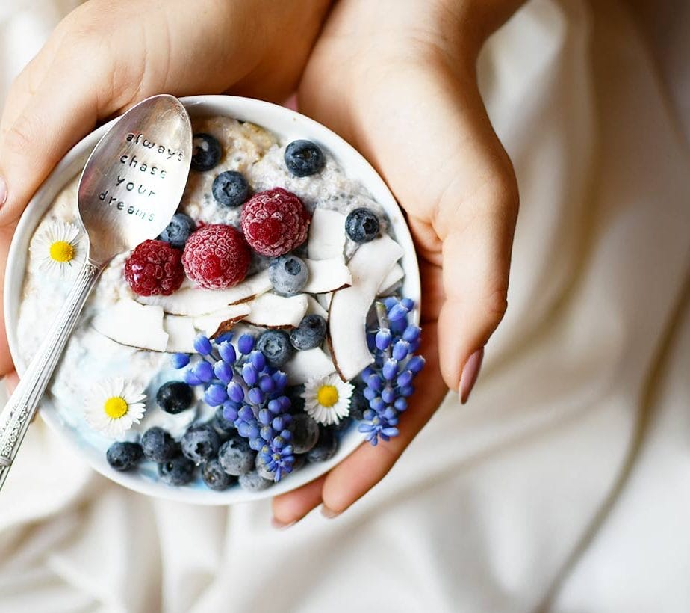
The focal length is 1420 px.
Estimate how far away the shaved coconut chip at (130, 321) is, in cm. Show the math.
Opposite edges: (93, 318), (168, 338)
Actual span: about 2.6 cm
Span in pixels = sqrt((168 - 93)^2 + (338 - 318)^2) = 78 px
Depth = focal length * actual span / span in pixels = 1420 * 2.6 / 78 = 47.3 cm
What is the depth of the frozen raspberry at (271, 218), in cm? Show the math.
Opposite edges: (240, 221), (310, 221)
Actual span: about 2.3 cm
Span in pixels = 310 - 240 = 70 px
Depth = focal length * actual span / span in pixels = 1420 * 2.3 / 70 = 46.7 cm
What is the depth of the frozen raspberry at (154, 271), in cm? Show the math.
Opposite edges: (124, 268), (184, 268)
Actual span: about 2.0 cm
Span in pixels = 184 - 124 = 60 px
Depth = focal length * actual span / span in pixels = 1420 * 2.0 / 60 = 47.3 cm
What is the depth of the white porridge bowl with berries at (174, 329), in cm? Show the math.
Opposite edges: (5, 293), (421, 293)
Actual span: about 14.2 cm
Span in pixels = 421 - 5 = 416 px
Depth = focal length * actual span / span in pixels = 1420 * 14.2 / 416 = 48.5 cm
